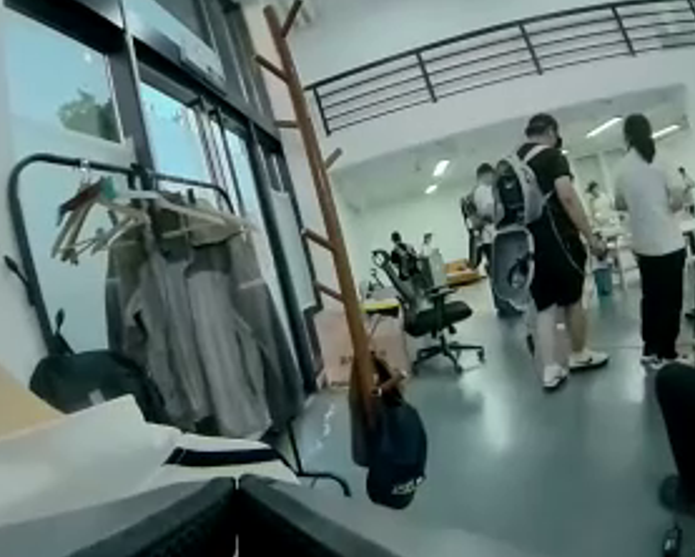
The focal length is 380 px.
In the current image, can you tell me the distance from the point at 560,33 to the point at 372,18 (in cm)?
259.4

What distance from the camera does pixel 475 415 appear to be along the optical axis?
93.22 inches

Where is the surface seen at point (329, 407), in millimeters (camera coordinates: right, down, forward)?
(-110, 994, 2866)

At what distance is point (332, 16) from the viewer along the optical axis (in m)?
4.947

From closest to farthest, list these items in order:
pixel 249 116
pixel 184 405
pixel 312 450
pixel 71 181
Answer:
1. pixel 71 181
2. pixel 184 405
3. pixel 312 450
4. pixel 249 116

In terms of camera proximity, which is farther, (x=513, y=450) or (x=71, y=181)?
(x=513, y=450)

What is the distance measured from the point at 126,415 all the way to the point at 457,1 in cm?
619.5

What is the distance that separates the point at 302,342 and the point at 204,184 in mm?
2173

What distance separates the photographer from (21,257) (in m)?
0.589

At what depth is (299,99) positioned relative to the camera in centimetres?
78.2

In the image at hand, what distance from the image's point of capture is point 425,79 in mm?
4914

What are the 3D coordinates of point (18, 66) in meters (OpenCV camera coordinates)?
(-1.172, -0.836, 0.968)

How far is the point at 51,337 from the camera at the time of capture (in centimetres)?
61.5

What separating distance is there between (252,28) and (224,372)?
446.3cm

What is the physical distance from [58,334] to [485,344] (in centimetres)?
376.6

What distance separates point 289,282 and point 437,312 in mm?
1295

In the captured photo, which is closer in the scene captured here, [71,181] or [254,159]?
[71,181]

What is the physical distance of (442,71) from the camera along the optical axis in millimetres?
4857

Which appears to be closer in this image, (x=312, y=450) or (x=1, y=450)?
(x=1, y=450)

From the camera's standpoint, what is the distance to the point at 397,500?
77.2 cm

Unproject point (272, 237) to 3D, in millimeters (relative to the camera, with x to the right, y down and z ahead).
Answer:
(-635, -359, 3213)

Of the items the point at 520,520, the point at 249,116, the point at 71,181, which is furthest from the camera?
the point at 249,116

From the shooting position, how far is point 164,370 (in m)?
1.126
